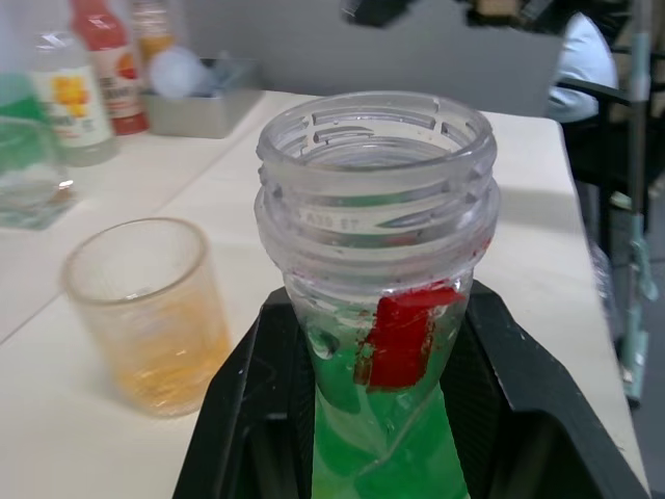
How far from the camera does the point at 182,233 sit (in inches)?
8.81

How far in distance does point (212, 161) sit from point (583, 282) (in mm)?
411

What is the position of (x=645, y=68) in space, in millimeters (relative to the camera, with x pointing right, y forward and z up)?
(654, 850, 378)

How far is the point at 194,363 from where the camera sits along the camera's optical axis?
223mm

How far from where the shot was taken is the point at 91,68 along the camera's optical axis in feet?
1.468

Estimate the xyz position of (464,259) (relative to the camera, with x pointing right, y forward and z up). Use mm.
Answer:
(19, 60, -2)

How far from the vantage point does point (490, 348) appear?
0.204ft

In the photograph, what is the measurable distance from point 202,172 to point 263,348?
45.3cm

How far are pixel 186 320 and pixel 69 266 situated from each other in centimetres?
6.3

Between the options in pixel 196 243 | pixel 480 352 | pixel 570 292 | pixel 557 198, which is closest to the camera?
pixel 480 352

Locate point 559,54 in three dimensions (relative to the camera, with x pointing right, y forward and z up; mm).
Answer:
(311, 558, 266)

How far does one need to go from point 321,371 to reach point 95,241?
0.621 feet

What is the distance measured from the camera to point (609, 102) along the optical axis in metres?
0.947

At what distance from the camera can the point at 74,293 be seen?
0.190 meters

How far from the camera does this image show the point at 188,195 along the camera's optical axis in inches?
17.38

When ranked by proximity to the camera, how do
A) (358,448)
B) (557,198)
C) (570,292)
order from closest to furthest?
(358,448) < (570,292) < (557,198)

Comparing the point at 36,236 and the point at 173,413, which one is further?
the point at 36,236

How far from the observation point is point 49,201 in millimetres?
381

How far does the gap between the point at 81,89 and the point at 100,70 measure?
0.074 metres

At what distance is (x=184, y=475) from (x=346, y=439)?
39 mm

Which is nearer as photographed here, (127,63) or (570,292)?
(570,292)

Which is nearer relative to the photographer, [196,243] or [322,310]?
[322,310]

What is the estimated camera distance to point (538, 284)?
0.324 m
